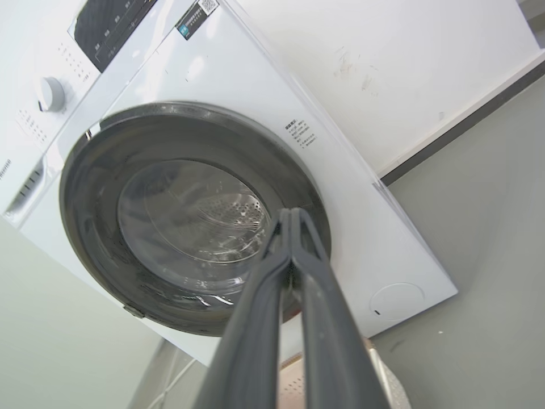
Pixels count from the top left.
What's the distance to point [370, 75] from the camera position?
approximately 36.4 inches

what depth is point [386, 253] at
approximately 20.8 inches

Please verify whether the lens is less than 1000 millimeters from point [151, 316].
yep

